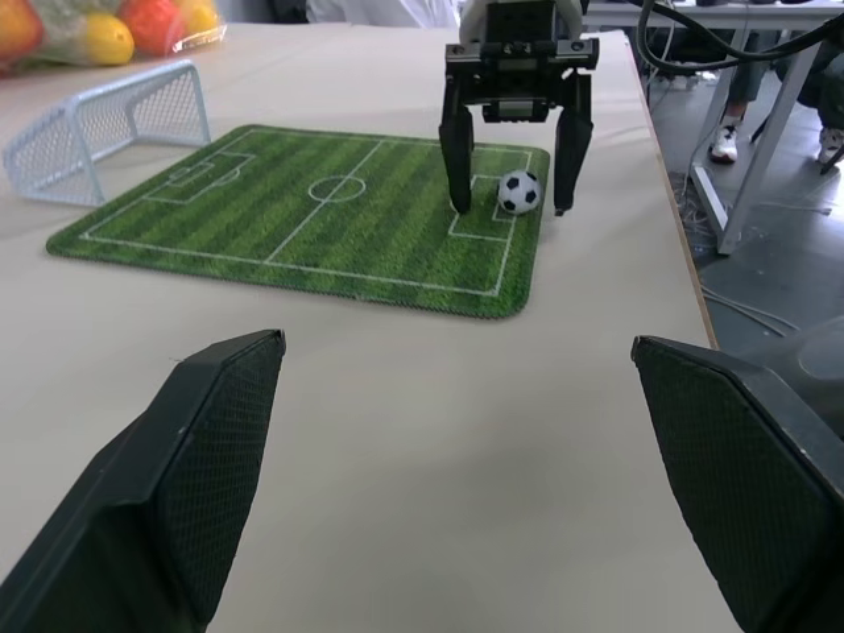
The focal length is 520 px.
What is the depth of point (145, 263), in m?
0.236
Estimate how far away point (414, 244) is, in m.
0.245
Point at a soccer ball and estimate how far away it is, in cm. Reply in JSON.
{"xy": [520, 193], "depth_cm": 26.2}
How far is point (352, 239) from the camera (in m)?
0.249
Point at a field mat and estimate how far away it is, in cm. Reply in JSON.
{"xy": [318, 212], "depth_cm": 27.3}
